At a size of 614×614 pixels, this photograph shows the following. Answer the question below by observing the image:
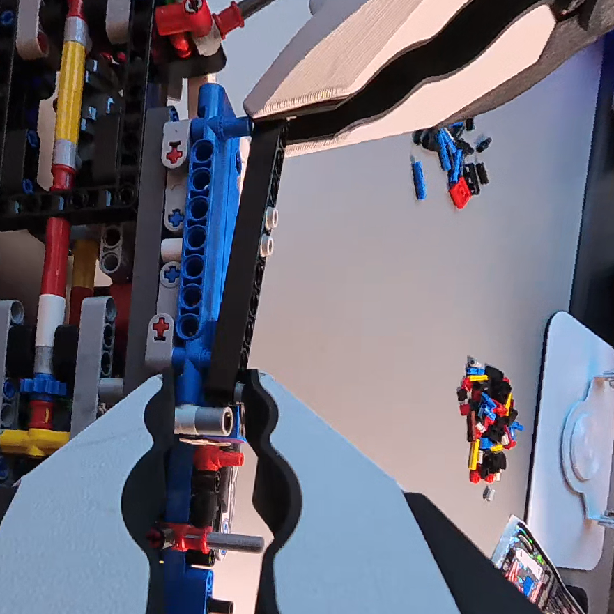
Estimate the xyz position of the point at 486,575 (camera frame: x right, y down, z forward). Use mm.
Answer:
(25, 38, 78)

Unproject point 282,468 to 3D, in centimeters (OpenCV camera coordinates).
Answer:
(-0.5, 2.9, 9.7)

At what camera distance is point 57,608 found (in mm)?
62

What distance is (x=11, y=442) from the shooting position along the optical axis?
14.8 cm

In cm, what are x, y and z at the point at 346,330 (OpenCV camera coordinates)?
(2.1, 1.8, 35.1)

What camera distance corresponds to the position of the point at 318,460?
100 mm

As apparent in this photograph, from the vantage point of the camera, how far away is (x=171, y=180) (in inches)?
6.62

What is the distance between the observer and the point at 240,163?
0.181 metres

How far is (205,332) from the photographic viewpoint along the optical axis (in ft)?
0.497

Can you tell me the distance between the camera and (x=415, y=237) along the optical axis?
1.356ft

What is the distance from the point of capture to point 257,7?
0.199 m

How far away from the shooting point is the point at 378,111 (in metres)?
0.180
